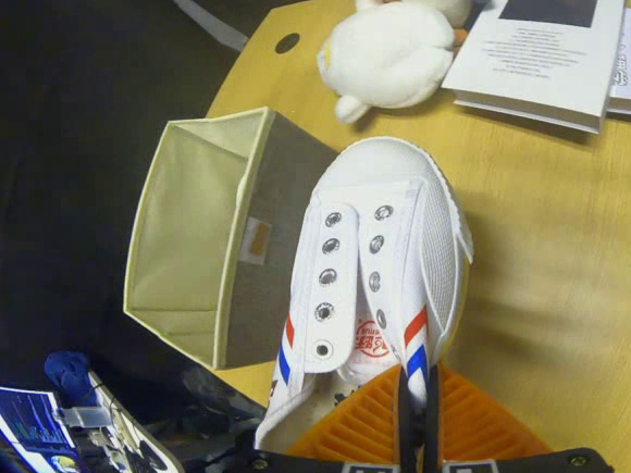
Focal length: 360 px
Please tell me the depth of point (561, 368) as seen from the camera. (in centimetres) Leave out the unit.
25.4

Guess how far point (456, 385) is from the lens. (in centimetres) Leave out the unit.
11.4

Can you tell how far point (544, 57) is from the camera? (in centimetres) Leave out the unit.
24.5

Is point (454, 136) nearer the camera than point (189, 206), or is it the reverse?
point (454, 136)

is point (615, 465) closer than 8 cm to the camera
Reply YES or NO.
NO

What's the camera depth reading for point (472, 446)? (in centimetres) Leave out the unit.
7.6

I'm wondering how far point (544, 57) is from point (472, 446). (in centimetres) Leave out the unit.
35.7

